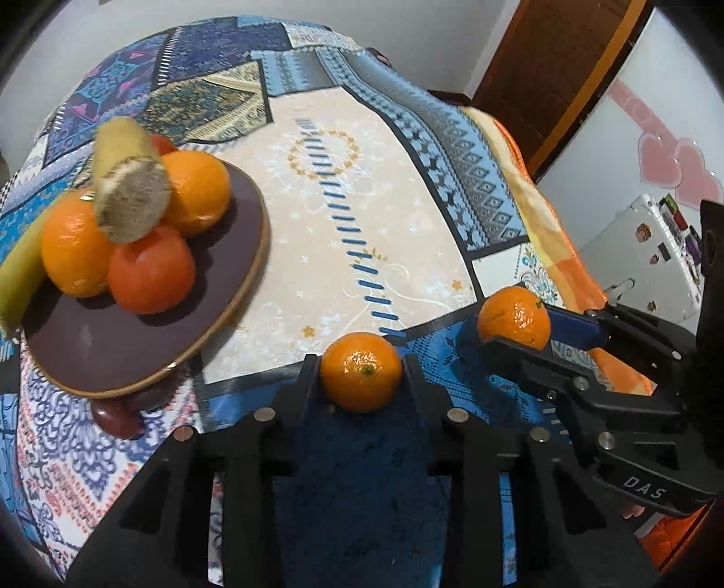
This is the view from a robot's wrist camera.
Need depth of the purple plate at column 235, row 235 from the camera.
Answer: Close to 5.9 inches.
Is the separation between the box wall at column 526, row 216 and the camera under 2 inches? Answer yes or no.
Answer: I can't spot any box wall.
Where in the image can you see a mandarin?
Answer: column 361, row 371
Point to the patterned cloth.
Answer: column 371, row 217
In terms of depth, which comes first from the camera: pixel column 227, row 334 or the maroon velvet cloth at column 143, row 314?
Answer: This image doesn't seem to have a maroon velvet cloth in it.
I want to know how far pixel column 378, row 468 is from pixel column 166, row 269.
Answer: 5.2 inches
